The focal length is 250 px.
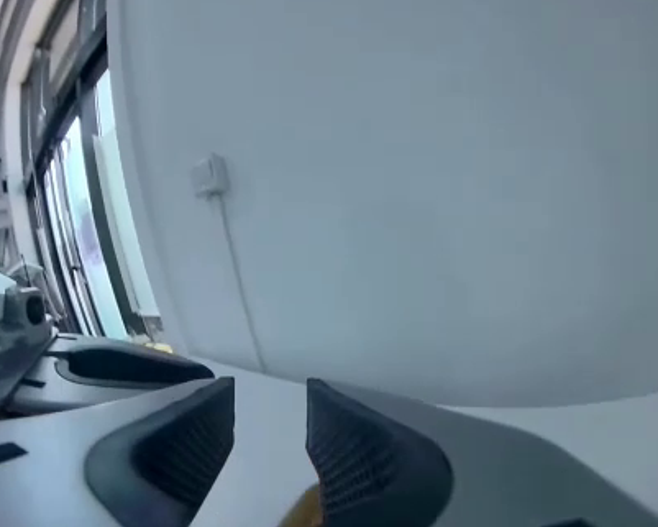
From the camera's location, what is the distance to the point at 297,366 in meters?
0.581

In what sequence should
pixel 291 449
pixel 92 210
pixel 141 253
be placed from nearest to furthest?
pixel 291 449 < pixel 141 253 < pixel 92 210

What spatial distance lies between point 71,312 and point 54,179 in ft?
4.597

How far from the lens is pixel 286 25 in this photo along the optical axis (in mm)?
387

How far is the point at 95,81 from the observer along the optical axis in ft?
3.109

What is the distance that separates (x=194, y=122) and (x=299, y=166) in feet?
1.050

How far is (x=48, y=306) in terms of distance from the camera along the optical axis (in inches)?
59.92

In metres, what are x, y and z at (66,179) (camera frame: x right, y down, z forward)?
(-2.154, -0.716, 1.281)

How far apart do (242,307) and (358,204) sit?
0.380m

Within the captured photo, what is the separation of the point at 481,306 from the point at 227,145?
2.022ft

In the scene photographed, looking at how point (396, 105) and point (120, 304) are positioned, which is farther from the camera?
point (120, 304)

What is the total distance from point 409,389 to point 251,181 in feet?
1.848

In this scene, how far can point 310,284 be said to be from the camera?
0.520m

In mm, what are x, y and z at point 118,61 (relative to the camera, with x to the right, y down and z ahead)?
(-686, -718, 505)

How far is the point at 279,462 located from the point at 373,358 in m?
0.272

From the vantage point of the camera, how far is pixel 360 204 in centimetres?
45.2

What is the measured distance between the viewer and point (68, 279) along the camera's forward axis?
157.0 centimetres

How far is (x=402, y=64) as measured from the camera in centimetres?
36.6

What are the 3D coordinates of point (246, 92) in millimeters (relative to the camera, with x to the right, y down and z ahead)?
(-164, -375, 452)

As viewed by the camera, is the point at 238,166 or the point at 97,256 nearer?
the point at 238,166

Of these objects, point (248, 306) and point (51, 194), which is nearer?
point (248, 306)

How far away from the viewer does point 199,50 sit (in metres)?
0.446

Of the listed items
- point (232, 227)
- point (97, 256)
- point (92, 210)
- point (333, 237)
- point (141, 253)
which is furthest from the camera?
point (97, 256)
